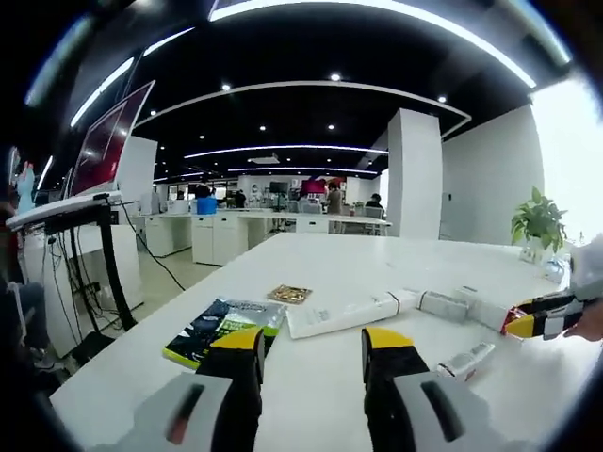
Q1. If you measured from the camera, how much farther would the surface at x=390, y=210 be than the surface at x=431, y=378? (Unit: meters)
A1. 2.99 m

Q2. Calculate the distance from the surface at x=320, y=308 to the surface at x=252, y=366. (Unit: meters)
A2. 0.22 m

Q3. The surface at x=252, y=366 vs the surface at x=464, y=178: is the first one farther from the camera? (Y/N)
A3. N

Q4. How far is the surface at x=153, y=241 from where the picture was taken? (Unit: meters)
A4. 2.68 m

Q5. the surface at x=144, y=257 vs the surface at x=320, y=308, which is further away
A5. The surface at x=144, y=257

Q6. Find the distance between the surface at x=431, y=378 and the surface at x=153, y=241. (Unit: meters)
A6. 3.85 m

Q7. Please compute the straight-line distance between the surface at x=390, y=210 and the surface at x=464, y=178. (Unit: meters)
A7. 1.47 m

